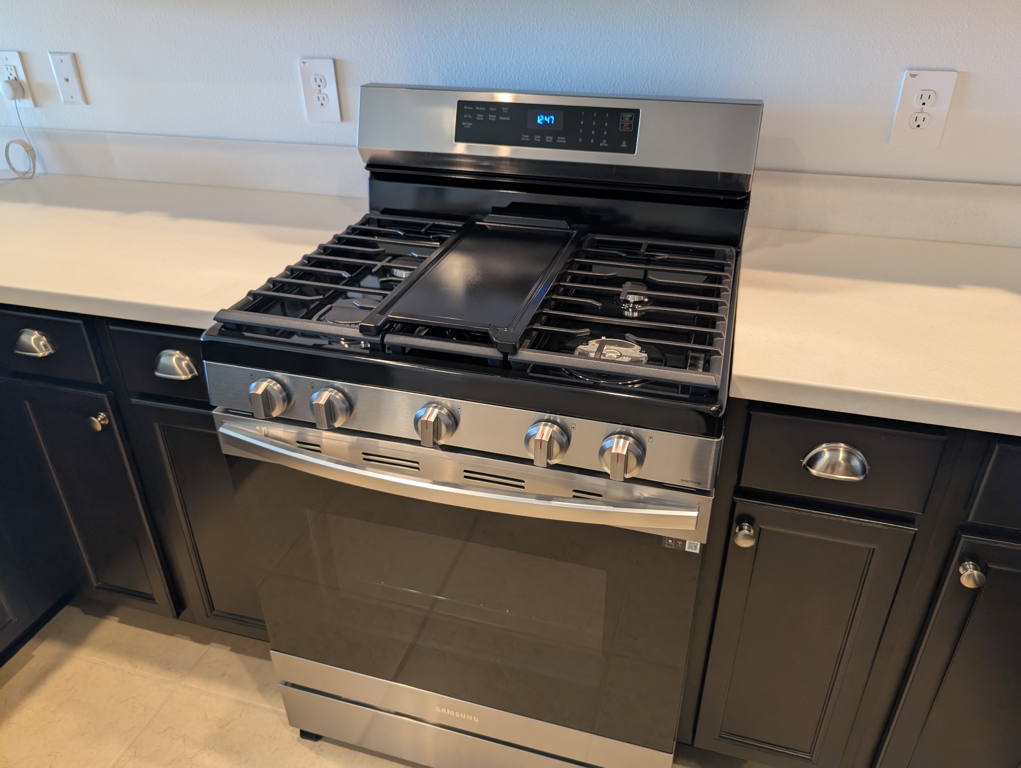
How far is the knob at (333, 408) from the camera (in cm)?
101.7
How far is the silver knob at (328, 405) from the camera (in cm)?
101.7
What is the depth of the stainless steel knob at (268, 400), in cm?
104.2
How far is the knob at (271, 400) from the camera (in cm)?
104.2
